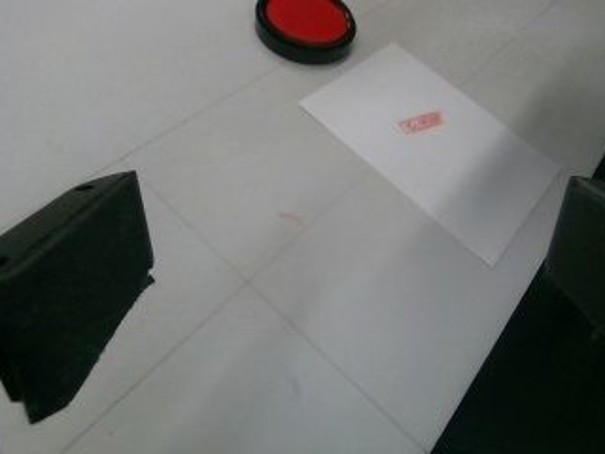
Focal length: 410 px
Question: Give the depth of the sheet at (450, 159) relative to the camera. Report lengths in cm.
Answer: Around 25.4 cm

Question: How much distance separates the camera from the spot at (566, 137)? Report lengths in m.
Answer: Around 0.286 m

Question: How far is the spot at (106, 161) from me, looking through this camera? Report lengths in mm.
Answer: Around 211 mm

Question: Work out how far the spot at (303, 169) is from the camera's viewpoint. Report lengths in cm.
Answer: Around 23.1 cm

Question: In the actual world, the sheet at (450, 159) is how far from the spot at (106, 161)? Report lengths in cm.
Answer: Around 19.7 cm

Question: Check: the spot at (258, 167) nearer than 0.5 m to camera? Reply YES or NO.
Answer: YES

